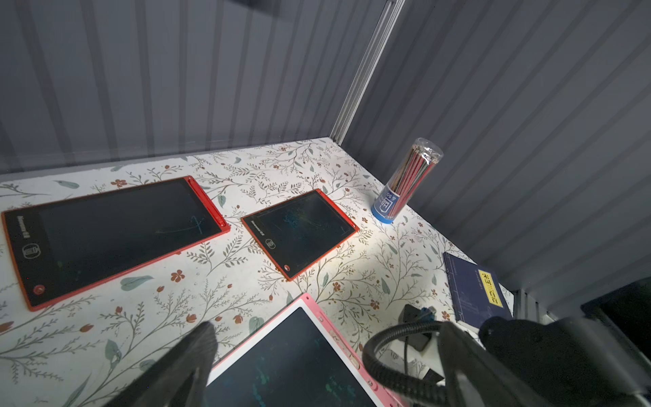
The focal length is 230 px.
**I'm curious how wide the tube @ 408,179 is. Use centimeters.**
6.2 centimeters

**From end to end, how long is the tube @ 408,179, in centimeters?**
20.9 centimeters

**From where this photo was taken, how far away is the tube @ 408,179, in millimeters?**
522 millimeters

